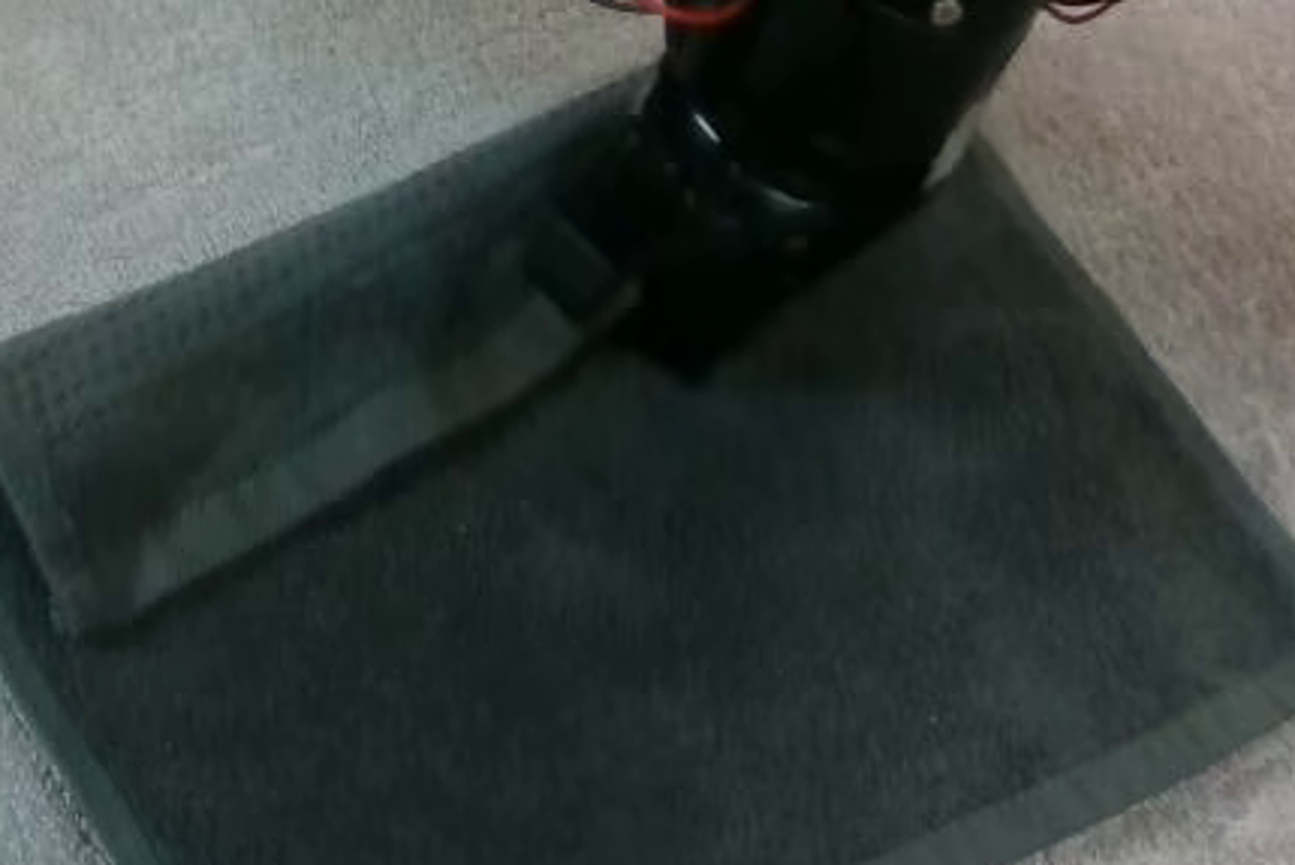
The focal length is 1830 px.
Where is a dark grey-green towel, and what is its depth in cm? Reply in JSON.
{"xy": [501, 682], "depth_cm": 41.6}
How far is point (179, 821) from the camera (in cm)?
39.8
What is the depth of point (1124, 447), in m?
0.453
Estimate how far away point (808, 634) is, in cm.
42.9
